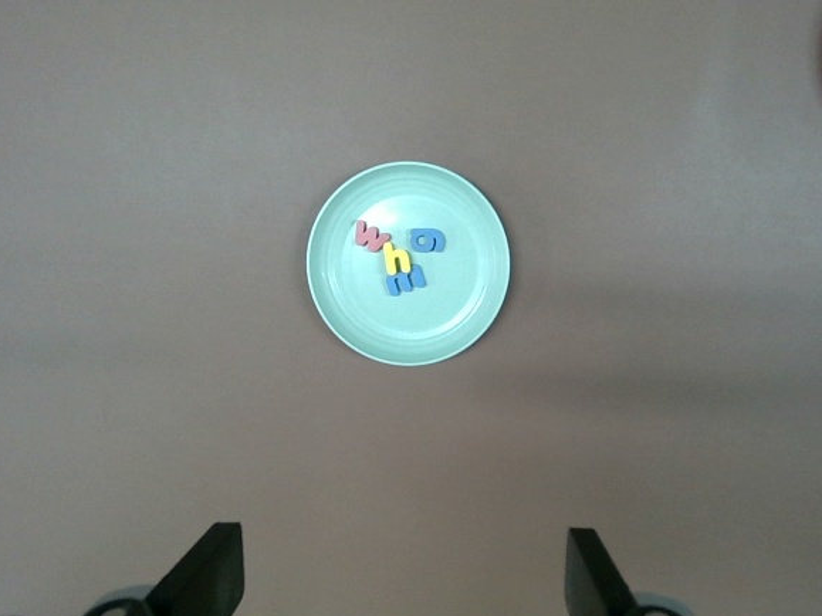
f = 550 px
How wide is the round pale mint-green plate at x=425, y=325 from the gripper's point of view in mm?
198 millimeters.
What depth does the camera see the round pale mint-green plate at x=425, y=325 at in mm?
571 millimeters.
